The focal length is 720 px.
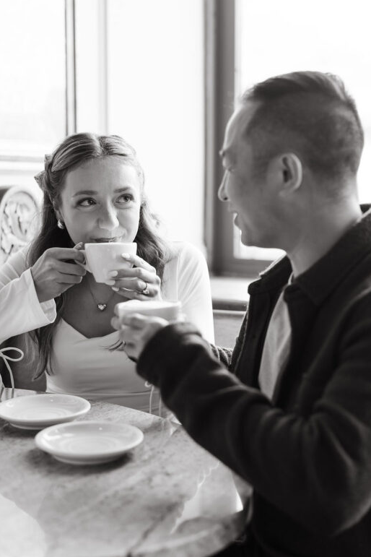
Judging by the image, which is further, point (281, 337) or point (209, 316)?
point (209, 316)

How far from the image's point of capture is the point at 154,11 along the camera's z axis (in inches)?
132

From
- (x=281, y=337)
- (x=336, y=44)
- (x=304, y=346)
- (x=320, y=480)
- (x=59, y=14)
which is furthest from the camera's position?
(x=336, y=44)

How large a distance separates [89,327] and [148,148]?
1.55m

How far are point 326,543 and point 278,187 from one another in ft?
1.86

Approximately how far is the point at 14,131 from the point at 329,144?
1.76 metres

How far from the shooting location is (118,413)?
5.11ft

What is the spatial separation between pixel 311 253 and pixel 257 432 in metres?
0.35

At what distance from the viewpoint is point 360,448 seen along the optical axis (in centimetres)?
95

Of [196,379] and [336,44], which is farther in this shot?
[336,44]

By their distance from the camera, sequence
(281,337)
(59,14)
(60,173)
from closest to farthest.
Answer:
(281,337) < (60,173) < (59,14)

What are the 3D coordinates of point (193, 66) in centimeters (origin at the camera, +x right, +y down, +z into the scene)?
(4, -107, 362)

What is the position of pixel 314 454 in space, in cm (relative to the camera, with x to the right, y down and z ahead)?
(17, 24, 97)

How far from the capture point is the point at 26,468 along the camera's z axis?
4.13ft

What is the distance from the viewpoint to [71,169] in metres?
1.96

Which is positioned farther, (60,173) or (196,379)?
(60,173)

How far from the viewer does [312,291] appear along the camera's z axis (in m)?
1.18

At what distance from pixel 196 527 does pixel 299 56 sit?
2946 millimetres

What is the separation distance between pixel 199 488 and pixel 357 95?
105 inches

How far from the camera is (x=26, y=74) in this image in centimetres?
269

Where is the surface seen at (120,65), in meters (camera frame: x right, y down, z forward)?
(-0.28, -0.94, 3.15)

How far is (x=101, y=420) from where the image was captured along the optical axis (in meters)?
1.49

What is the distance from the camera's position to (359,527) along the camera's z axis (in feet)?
3.59
